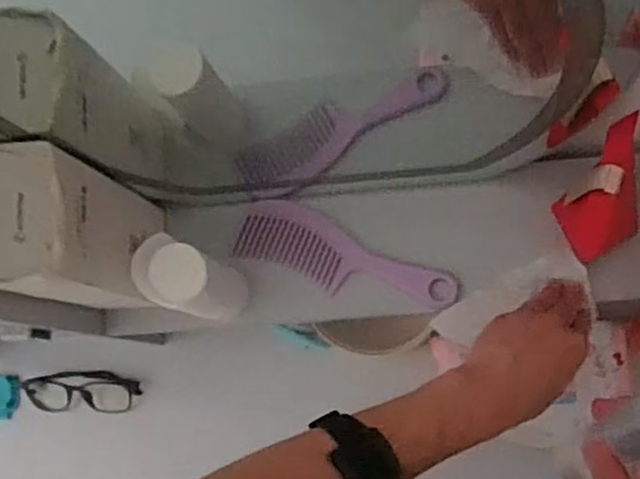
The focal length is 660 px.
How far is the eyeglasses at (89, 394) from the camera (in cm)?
76.0
